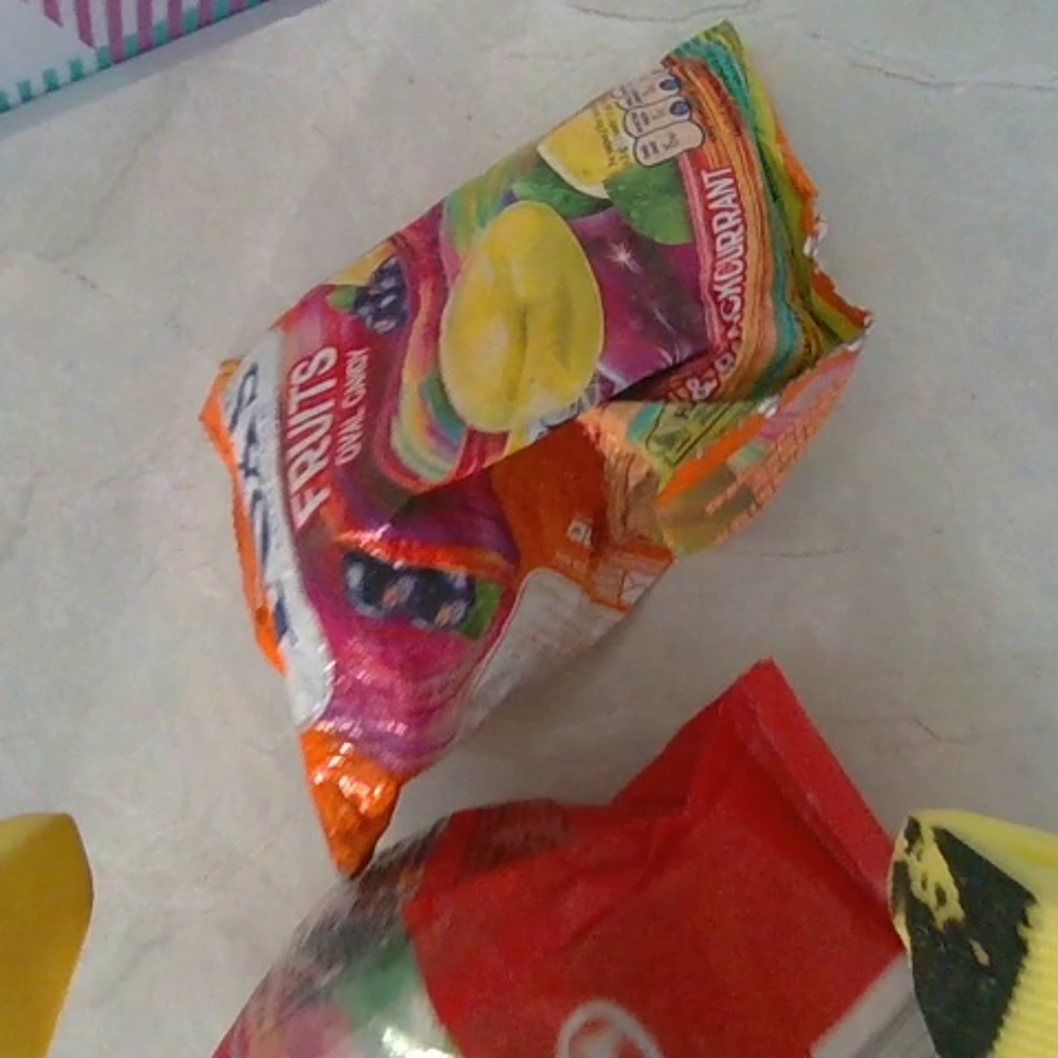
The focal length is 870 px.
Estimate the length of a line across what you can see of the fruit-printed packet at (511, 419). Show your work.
Physical size ≈ 9.4 cm
Opposite edges: (364, 256), (655, 579)
Apparent size = √((655 - 364)² + (579 - 256)²) = 435 px
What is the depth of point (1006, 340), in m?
0.16
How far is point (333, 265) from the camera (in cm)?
22.6
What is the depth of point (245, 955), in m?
0.24
